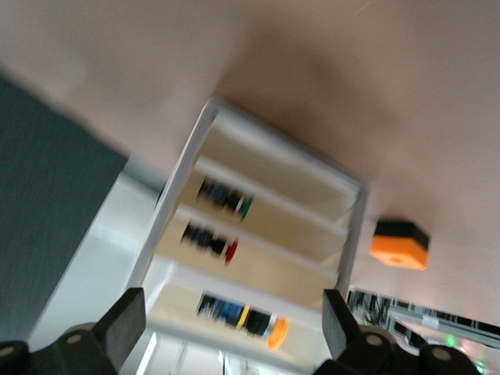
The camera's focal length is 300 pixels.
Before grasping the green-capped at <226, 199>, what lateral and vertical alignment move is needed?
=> left 3 cm, then up 2 cm
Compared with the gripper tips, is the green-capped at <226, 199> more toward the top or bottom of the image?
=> top
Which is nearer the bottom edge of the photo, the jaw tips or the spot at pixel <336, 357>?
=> the spot at pixel <336, 357>
